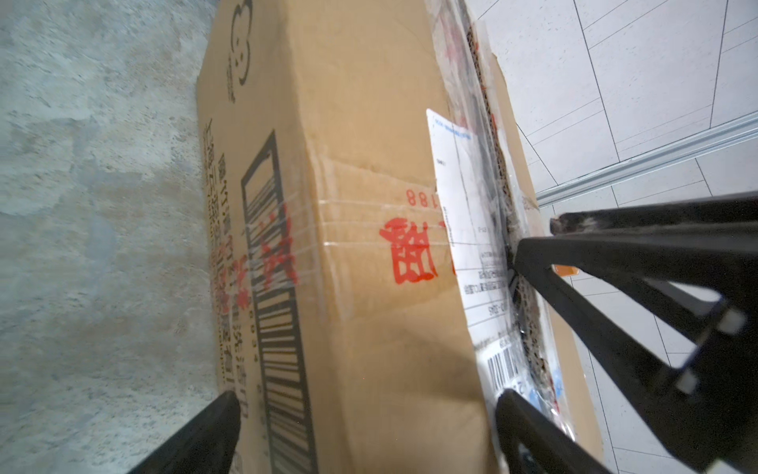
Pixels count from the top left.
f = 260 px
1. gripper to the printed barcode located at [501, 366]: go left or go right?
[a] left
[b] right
[b]
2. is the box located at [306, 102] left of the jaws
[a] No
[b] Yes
[b]
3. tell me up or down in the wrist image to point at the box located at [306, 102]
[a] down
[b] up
[b]
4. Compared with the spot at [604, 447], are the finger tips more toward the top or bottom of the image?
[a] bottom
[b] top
[b]
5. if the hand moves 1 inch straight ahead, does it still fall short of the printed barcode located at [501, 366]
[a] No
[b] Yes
[a]
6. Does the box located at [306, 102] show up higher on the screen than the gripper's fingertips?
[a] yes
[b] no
[a]
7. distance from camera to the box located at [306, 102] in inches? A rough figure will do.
3 inches
